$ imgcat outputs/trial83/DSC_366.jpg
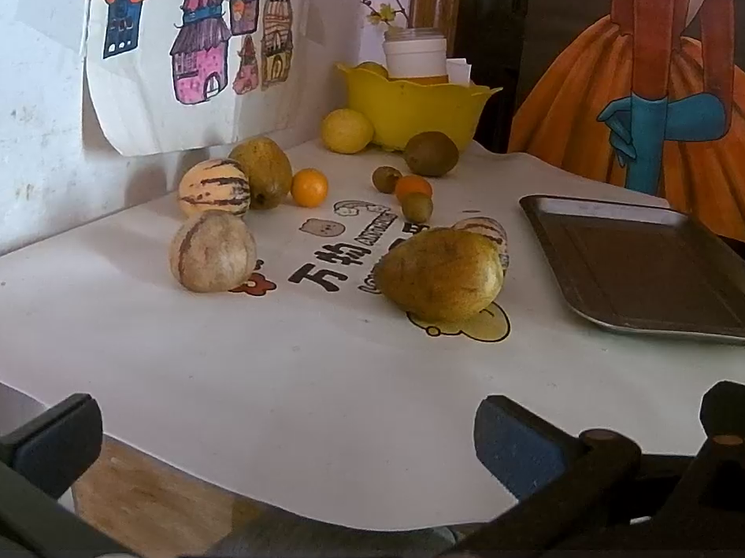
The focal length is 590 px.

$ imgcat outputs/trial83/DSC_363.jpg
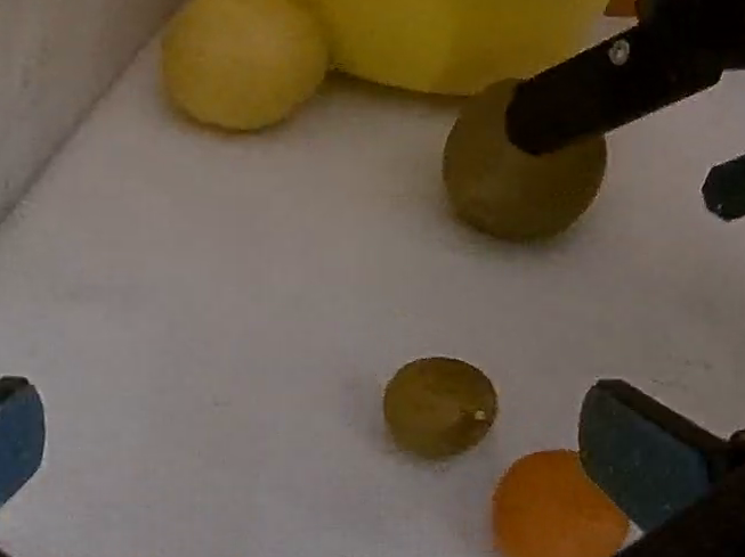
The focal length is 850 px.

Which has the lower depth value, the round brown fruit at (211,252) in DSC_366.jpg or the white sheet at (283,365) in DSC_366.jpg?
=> the white sheet
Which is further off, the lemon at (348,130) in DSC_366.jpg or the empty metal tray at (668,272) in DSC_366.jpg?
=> the lemon
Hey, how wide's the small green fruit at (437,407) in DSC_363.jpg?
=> ~29 mm
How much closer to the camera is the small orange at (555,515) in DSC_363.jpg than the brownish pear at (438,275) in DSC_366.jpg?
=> 122 mm
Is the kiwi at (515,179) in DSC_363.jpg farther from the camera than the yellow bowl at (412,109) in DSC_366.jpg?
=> nope
